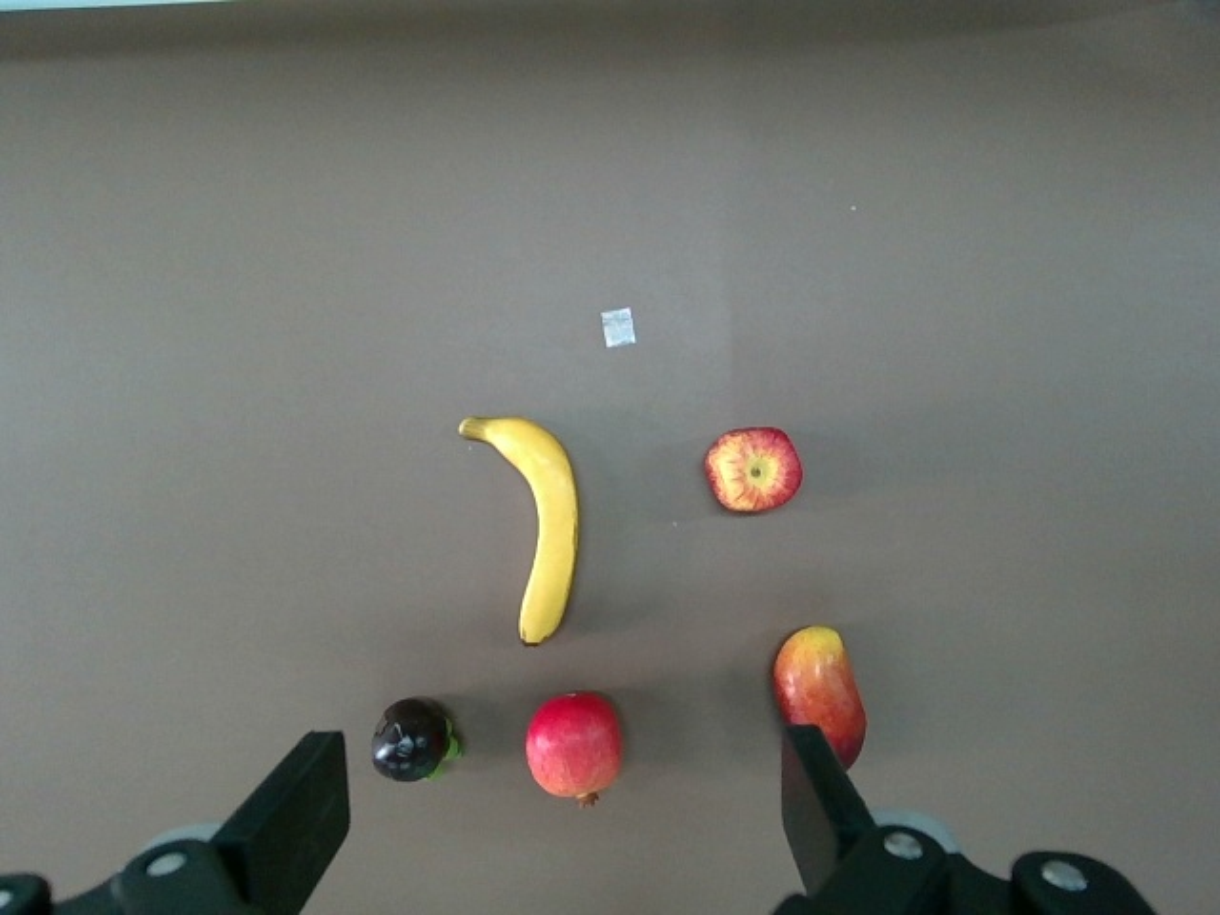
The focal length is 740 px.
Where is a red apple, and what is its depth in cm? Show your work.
Location: (752, 466)
Edges: (709, 483), (798, 454)
Size in pixels = sqrt((798 - 709)**2 + (483 - 454)**2) = 94 px
True size ~ 7.0 cm
Distance from the camera = focal length * true size / size in pixels = 740 * 7.0 / 94 = 55.1 cm
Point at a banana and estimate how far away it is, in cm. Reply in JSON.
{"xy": [527, 447], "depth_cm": 58.5}
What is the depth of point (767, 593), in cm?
61.6
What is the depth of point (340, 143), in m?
0.603
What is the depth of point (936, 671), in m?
0.618
